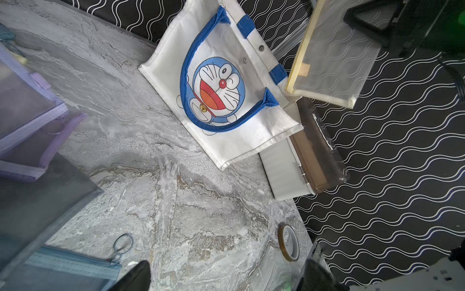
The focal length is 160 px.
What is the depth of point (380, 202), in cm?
50.8
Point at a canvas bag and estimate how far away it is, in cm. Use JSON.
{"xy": [212, 70], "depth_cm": 31.8}
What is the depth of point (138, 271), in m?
0.083
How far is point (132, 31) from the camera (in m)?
0.391
